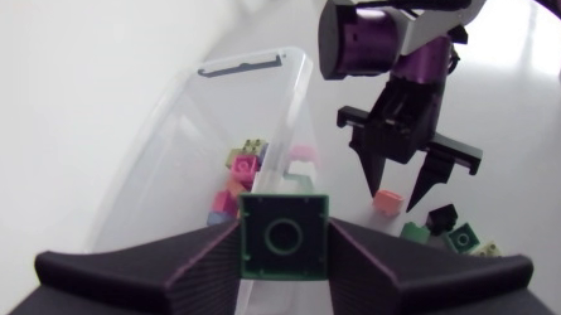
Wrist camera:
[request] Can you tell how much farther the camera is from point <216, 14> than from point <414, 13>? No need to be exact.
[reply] 585mm
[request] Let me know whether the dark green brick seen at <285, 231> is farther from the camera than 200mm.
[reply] no
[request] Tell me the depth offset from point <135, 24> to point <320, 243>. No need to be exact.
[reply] -441mm
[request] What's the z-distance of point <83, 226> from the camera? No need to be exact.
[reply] 465mm
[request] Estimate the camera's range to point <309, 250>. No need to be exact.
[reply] 95mm
